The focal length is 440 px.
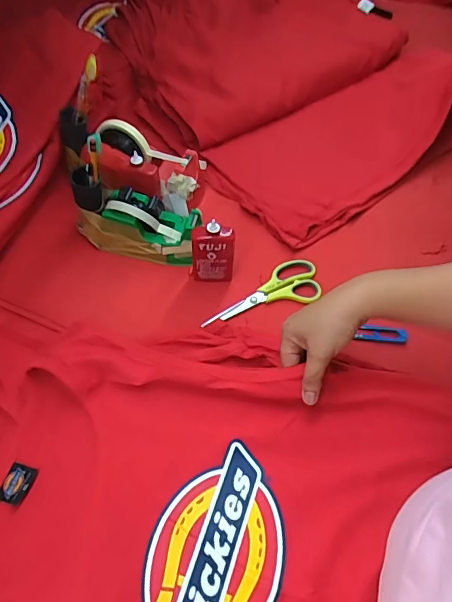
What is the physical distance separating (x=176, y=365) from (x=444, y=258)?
44.9 cm

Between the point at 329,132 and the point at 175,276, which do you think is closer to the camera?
the point at 175,276

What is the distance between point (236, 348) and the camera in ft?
1.839

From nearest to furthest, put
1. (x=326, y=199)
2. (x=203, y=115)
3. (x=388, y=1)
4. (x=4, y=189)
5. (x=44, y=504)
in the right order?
(x=44, y=504), (x=4, y=189), (x=326, y=199), (x=203, y=115), (x=388, y=1)

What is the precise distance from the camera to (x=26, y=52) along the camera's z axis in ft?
2.321

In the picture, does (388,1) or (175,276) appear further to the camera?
(388,1)

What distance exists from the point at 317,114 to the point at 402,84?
176 mm

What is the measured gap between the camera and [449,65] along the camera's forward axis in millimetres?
737

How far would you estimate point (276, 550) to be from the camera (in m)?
0.459

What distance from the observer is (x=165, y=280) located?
0.660 metres

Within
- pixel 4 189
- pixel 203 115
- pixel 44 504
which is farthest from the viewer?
pixel 203 115

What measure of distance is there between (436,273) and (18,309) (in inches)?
20.80

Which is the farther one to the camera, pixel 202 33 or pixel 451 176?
pixel 202 33

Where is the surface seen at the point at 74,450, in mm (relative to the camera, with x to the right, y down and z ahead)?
(-170, 168, 495)

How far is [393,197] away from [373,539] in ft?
1.713

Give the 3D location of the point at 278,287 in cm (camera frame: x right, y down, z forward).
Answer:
(7.5, -2.0, 64.0)

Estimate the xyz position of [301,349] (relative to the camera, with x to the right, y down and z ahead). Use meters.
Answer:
(0.088, 0.057, 0.517)

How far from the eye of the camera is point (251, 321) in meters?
0.614

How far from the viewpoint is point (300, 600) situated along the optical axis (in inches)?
16.99

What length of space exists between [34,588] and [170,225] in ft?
1.511

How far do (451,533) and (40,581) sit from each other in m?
0.378

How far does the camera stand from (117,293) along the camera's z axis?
2.108ft

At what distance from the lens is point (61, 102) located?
67.5cm
